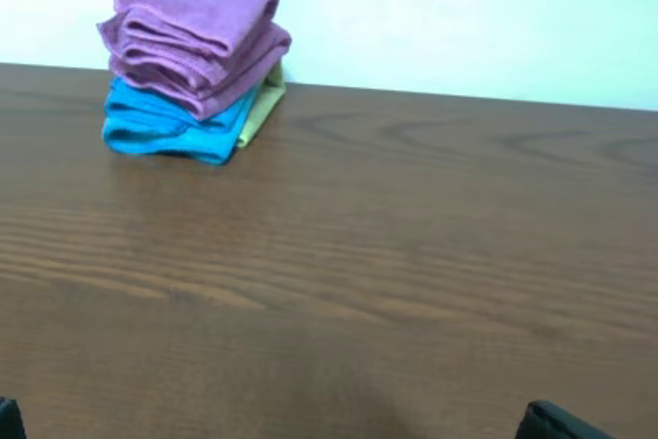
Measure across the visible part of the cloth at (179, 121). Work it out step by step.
Physical size: about 11.8 cm
Edge pixels: (107, 116), (243, 126)
Size in the image = sqrt((243 - 107)^2 + (126 - 116)^2) = 136 px
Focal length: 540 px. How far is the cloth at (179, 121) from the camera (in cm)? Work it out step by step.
Distance = focal length * physical size / size in the image = 540 * 11.8 / 136 = 46.9 cm
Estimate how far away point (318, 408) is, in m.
0.276
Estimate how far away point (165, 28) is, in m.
0.405
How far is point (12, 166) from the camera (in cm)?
45.3
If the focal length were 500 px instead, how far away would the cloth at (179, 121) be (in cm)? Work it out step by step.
Distance = focal length * physical size / size in the image = 500 * 11.8 / 136 = 43.4 cm
